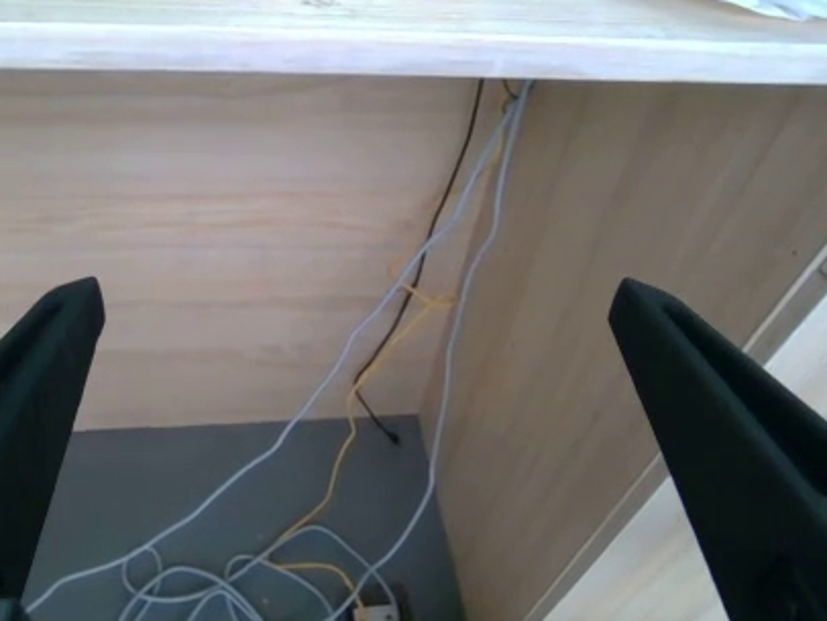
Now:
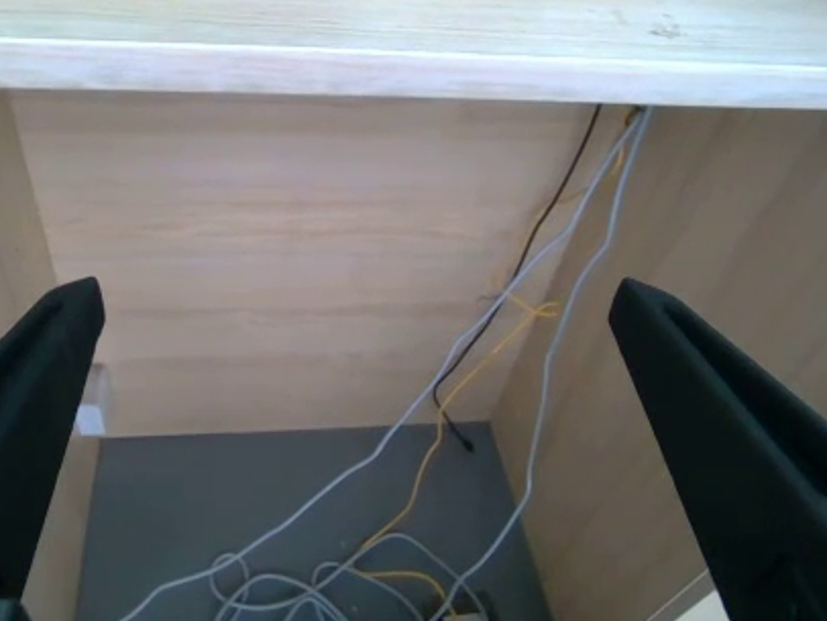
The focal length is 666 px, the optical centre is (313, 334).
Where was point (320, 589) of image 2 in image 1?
[232, 581]
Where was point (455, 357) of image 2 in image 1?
[371, 350]
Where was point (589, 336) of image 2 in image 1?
[491, 327]
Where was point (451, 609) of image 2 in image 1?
[358, 601]
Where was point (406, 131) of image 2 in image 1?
[284, 121]
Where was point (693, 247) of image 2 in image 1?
[559, 233]
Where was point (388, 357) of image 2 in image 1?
[302, 349]
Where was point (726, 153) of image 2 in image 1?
[582, 139]
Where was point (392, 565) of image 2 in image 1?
[306, 557]
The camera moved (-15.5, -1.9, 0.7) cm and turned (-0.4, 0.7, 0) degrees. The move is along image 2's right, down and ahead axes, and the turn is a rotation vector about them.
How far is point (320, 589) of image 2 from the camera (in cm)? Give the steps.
Same point in image 1: (232, 581)
Lens distortion: small
With the camera's turn undone = (232, 581) rotated by (0.4, -0.7, 0) degrees = (224, 576)
Disparity in x = 224 - 320 = -96 px
Pixels from centre = 224 - 313 = -89 px
Depth = (focal length * move right - pixels from centre * move ahead) / disparity = (666 * (-15.5) - (-89) * 0.7) / (-96) = (-10323 - (-62.3)) / (-96) = -10260.7 / (-96) = 106.9 cm
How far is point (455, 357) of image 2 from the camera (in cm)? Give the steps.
Same point in image 1: (371, 350)
Lens distortion: small
With the camera's turn undone = (371, 350) rotated by (0.4, -0.7, 0) degrees = (363, 345)
Disparity in x = 363 - 455 = -92 px
Pixels from centre = 363 - 313 = 50 px
Depth = (focal length * move right - pixels from centre * move ahead) / disparity = (666 * (-15.5) - 50 * 0.7) / (-92) = (-10323 - 35) / (-92) = -10358 / (-92) = 112.6 cm
